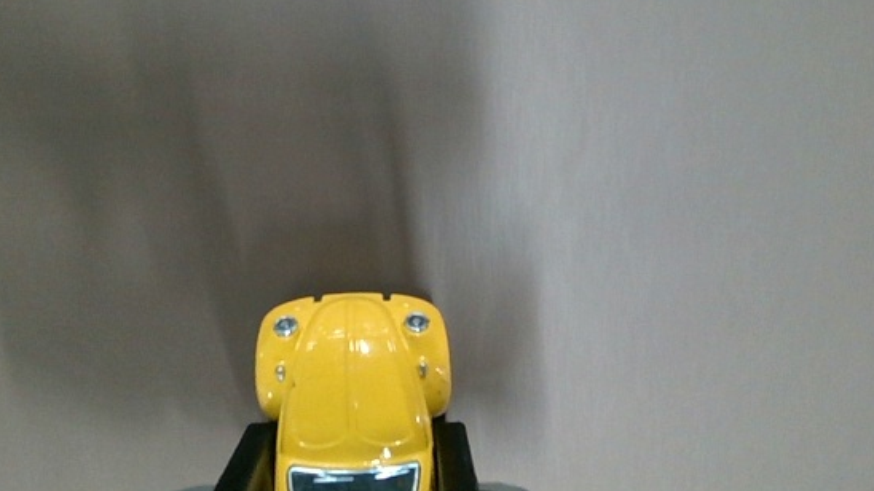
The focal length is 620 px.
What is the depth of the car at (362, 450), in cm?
13.4
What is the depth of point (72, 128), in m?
0.148
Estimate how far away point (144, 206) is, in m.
0.152
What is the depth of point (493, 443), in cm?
16.6
